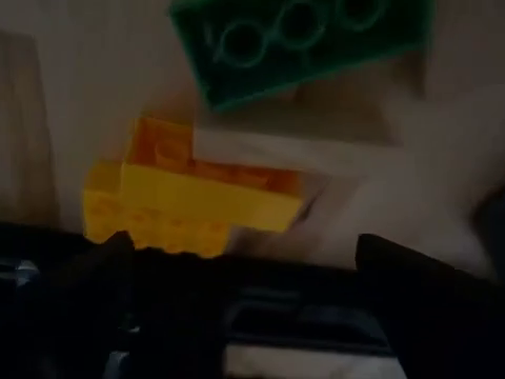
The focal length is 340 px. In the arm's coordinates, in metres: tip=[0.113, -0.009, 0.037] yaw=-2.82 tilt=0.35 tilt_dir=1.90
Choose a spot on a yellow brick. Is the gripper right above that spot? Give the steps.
Yellow brick: pixel (199, 203)
Going straight down, the gripper lands at: (248, 209)
Offset right in the picture ~ -0.018 m
Offset up in the picture ~ 0.004 m
Picture right, in the arm's axes = (cos(yaw), sin(yaw)) = (cos(-2.82), sin(-2.82)) = (-0.949, -0.316)
Picture up, in the arm's axes = (-sin(yaw), cos(yaw)) = (0.316, -0.949)
Move = offset right * picture right + offset up * picture up = -0.018 * (-0.949, -0.316) + 0.004 * (0.316, -0.949) = (0.018, 0.002) m
New position = tip + move = (0.113, -0.009) + (0.018, 0.002) = (0.131, -0.007) m
Distance to move = sqrt(0.018**2 + 0.002**2) = 0.018 m
Lined up (within 0.02 m)? 0.018 < 0.02, so yes
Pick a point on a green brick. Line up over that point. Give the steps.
Green brick: pixel (303, 41)
Going straight down, the gripper lands at: (248, 209)
Offset right in the picture ~ 0.013 m
Offset up in the picture ~ 0.057 m
Picture right, in the arm's axes = (cos(yaw), sin(yaw)) = (cos(-2.82), sin(-2.82)) = (-0.949, -0.316)
Picture up, in the arm's axes = (-sin(yaw), cos(yaw)) = (0.316, -0.949)
Move = offset right * picture right + offset up * picture up = 0.013 * (-0.949, -0.316) + 0.057 * (0.316, -0.949) = (0.006, -0.058) m
New position = tip + move = (0.113, -0.009) + (0.006, -0.058) = (0.119, -0.067) m
Distance to move = sqrt(0.006**2 + (-0.058)**2) = 0.058 m
Lined up before moving (within 0.02 m)? 0.058 >= 0.02, so no
